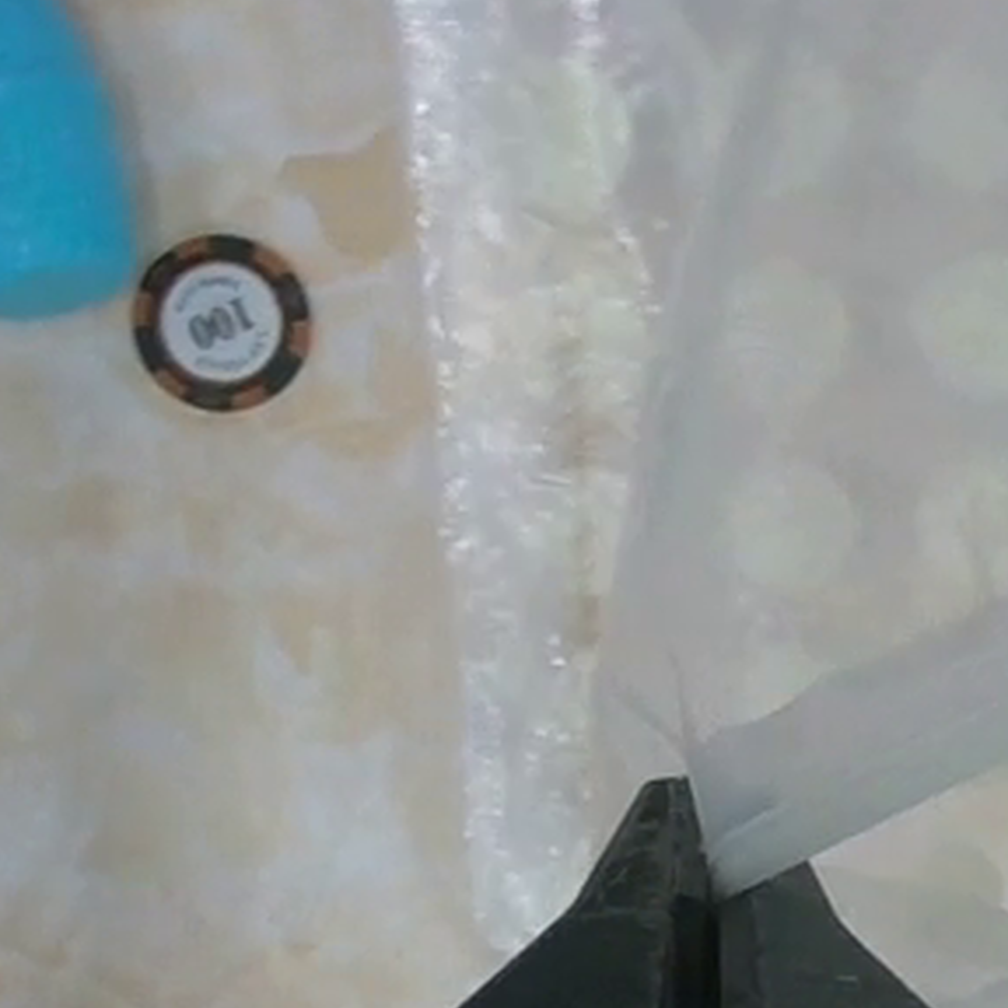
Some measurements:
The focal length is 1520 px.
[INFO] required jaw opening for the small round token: 4.0 centimeters
